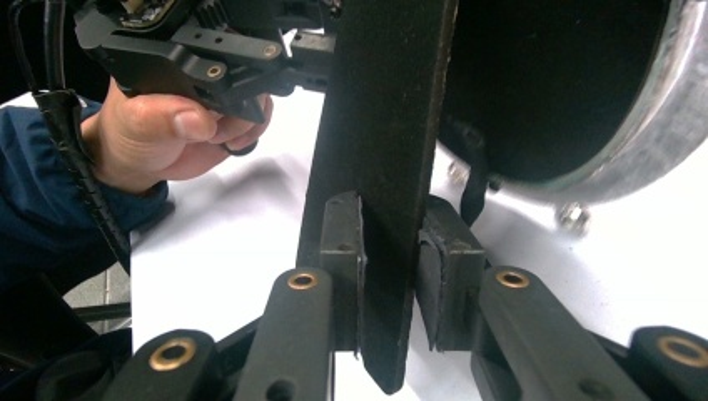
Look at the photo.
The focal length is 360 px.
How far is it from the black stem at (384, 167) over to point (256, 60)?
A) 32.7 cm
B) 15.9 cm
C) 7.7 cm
C
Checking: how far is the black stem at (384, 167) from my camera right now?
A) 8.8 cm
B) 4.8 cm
A
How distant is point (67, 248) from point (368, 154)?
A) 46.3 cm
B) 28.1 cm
B
